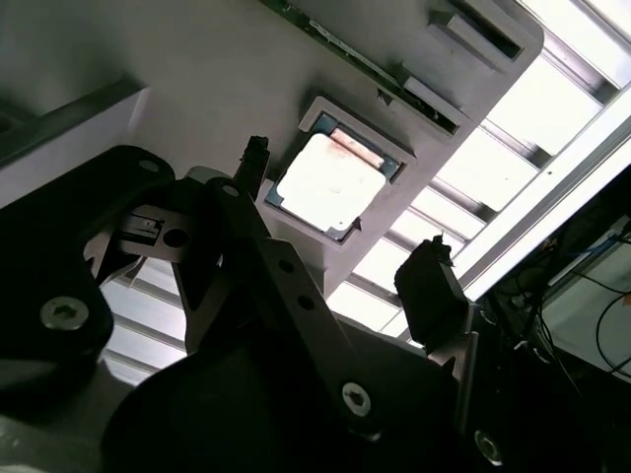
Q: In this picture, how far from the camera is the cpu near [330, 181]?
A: The depth of the cpu near [330, 181] is 191 millimeters.
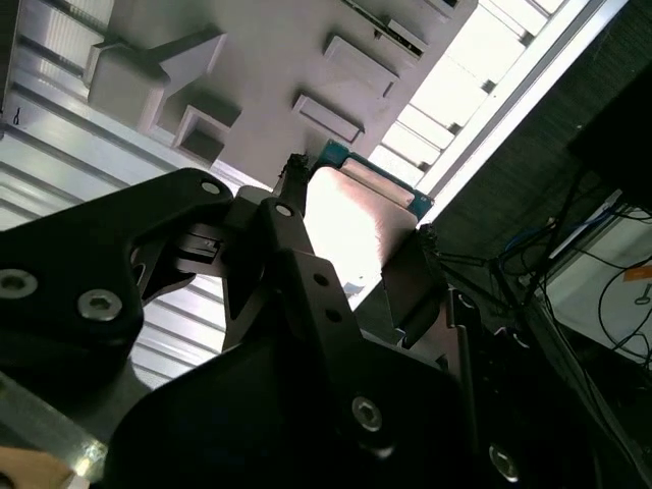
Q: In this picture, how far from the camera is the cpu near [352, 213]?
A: The depth of the cpu near [352, 213] is 141 millimeters.
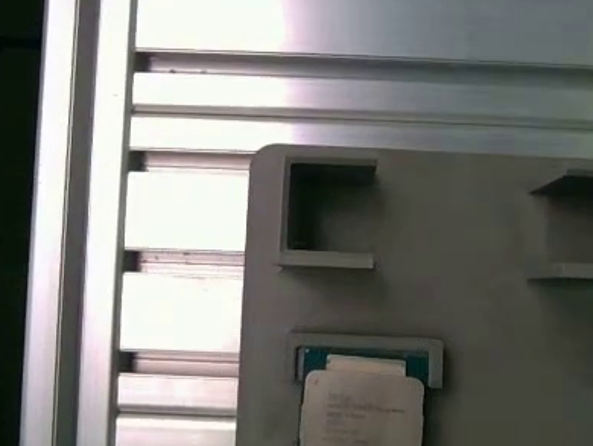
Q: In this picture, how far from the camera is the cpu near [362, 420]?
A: The depth of the cpu near [362, 420] is 210 millimeters.
